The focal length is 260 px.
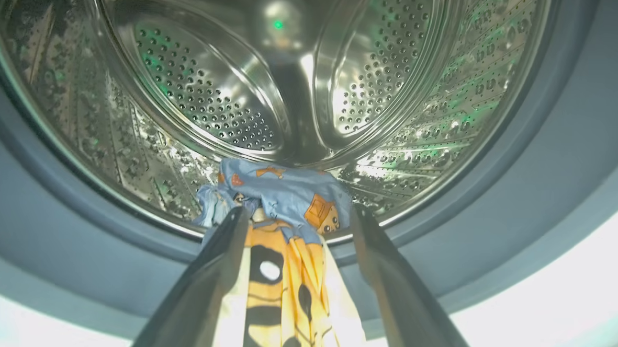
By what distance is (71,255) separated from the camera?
0.476 ft

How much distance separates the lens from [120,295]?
0.497ft

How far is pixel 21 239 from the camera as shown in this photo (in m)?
0.122

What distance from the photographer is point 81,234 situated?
0.158 metres

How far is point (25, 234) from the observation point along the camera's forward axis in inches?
4.96

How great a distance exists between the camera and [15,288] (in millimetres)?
111

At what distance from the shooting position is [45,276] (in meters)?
0.126

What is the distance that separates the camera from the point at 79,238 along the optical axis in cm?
15.5

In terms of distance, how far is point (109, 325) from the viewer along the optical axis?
0.135m
